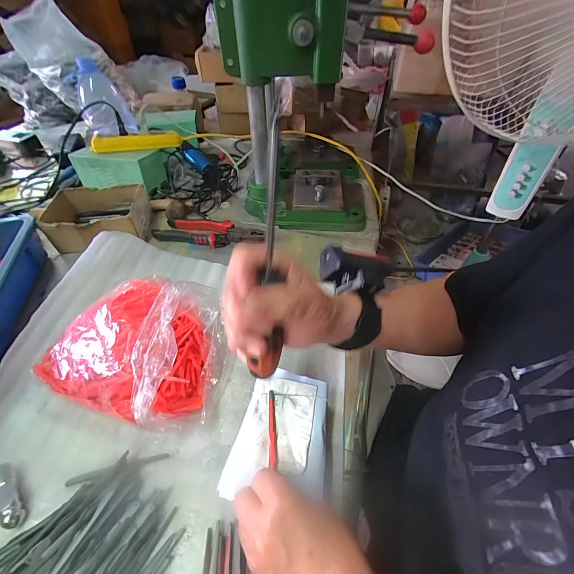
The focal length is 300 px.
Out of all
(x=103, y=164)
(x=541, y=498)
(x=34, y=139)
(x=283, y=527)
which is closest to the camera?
(x=541, y=498)

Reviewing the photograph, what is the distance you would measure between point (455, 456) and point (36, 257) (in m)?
0.64

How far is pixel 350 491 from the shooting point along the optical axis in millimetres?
302

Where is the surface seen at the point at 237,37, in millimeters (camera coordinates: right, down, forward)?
(-76, -382, 454)

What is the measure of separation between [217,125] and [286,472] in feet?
3.54

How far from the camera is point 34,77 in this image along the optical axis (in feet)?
3.07

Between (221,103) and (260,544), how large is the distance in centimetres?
104.4

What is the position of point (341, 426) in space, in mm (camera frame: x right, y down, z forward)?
(63, 162, 343)

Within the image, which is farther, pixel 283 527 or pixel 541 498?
pixel 283 527

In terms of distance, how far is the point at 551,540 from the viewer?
0.499 feet

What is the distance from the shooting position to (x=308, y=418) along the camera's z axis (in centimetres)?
30.7

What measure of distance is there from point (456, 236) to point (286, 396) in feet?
4.18

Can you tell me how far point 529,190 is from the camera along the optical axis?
56.0cm

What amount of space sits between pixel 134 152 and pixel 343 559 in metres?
0.75

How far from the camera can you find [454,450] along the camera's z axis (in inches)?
8.72

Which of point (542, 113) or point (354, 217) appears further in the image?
point (354, 217)

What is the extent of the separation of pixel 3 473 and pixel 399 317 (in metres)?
0.43

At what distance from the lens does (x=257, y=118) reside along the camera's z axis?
1.732 ft

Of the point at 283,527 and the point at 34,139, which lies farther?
the point at 34,139

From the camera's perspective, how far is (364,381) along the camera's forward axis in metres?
0.40

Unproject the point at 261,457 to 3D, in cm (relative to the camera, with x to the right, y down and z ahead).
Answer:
(-2.5, 16.3, 28.4)

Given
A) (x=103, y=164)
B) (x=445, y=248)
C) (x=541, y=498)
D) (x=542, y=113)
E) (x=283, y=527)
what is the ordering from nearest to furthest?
(x=541, y=498) → (x=283, y=527) → (x=542, y=113) → (x=103, y=164) → (x=445, y=248)

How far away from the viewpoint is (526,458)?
0.17m
